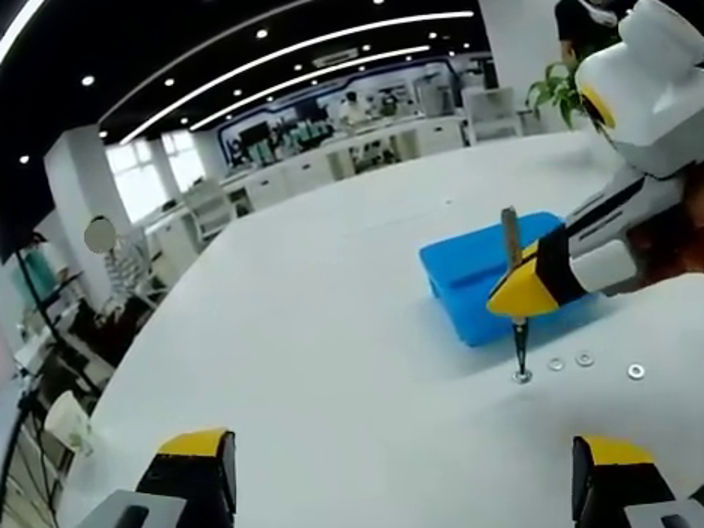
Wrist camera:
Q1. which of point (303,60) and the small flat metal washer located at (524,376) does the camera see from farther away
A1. Point (303,60).

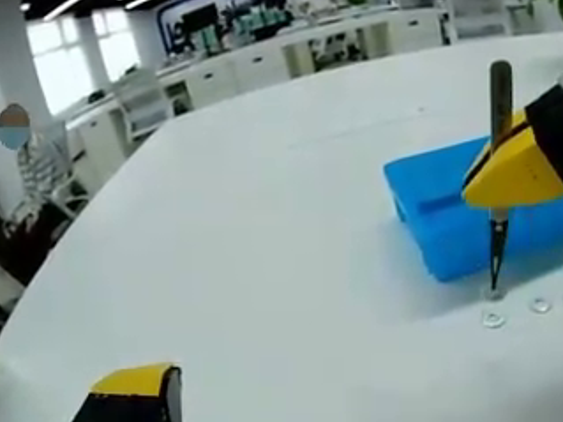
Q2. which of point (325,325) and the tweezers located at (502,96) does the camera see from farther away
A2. Point (325,325).

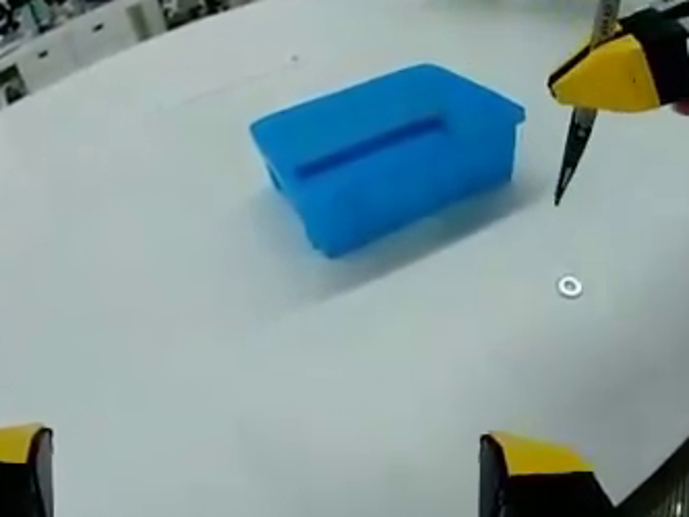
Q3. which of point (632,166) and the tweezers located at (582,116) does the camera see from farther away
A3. Point (632,166).

